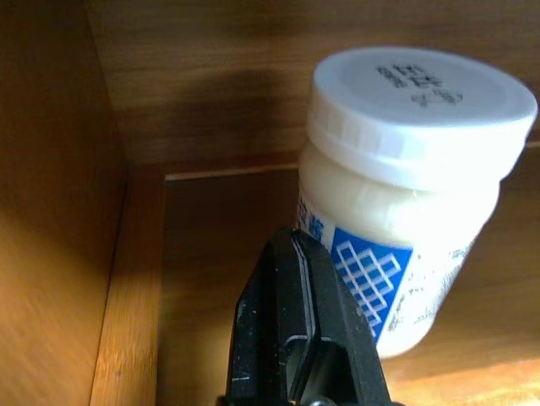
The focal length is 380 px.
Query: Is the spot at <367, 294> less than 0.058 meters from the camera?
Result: no
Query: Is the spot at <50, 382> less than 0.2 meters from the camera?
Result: yes
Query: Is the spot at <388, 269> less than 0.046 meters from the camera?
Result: no
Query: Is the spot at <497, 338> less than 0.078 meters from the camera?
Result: no
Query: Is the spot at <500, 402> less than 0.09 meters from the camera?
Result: no
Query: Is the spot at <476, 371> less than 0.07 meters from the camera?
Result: no
